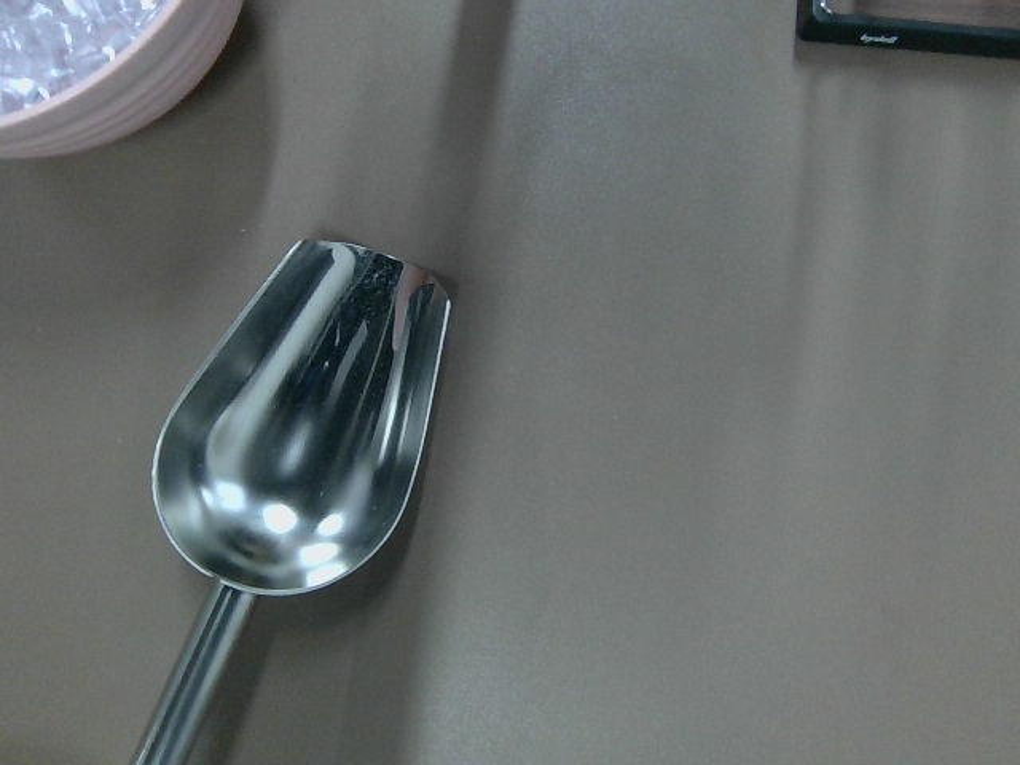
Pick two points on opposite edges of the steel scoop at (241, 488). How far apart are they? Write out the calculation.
Physical size ≈ 9.1 cm
Opposite edges: (162, 430), (353, 571)
Size in the image = √((353 - 162)² + (571 - 430)²) = 237 px
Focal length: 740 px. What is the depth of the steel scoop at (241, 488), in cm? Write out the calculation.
Distance from the camera = focal length · physical size / size in the image = 740 · 9.1 / 237 = 28.4 cm
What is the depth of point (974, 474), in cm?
32.0
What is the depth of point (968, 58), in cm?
33.0
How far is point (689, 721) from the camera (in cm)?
31.3
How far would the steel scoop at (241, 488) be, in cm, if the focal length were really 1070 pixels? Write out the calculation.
Distance from the camera = focal length · physical size / size in the image = 1070 · 9.1 / 237 = 41.1 cm
